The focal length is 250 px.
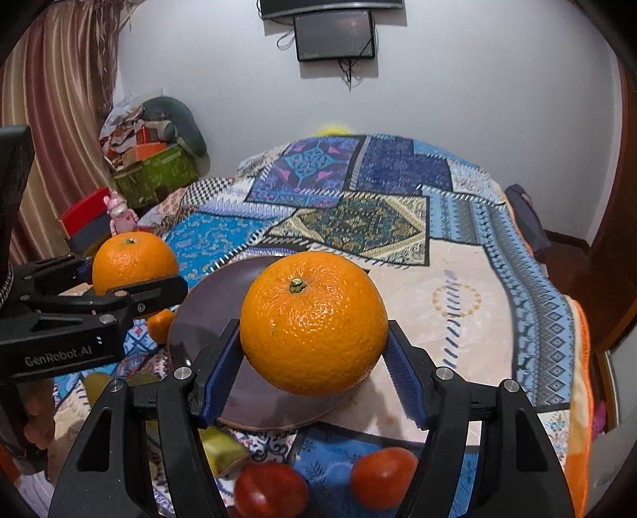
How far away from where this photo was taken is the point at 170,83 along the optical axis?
1159 millimetres

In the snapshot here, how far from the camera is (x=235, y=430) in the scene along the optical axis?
15.6 cm

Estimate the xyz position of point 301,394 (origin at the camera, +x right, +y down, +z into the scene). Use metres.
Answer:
(-0.004, 0.053, 0.091)

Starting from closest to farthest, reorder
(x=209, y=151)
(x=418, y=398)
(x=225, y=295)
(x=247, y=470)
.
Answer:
(x=418, y=398), (x=247, y=470), (x=225, y=295), (x=209, y=151)

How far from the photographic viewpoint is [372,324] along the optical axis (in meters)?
0.094

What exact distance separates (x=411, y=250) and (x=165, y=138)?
1.624 metres

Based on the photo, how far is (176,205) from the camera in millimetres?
927

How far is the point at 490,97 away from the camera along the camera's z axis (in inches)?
32.50

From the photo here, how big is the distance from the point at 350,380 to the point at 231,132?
1647 mm

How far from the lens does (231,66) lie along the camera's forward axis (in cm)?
106.4

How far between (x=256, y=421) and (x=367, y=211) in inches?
14.56

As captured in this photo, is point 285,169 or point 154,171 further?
point 154,171

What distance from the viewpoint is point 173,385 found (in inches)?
2.54

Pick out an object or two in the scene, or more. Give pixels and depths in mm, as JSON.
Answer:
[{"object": "patterned blanket", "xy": [457, 303], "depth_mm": 216}, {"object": "small orange fruit", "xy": [161, 325], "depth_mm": 211}, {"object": "yellow-green fruit", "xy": [223, 448], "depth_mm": 124}]

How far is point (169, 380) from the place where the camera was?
0.217 ft

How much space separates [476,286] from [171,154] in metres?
1.692

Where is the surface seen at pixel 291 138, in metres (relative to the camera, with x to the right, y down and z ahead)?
(-0.119, -0.751, 1.325)

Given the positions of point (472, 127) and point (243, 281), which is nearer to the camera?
point (243, 281)
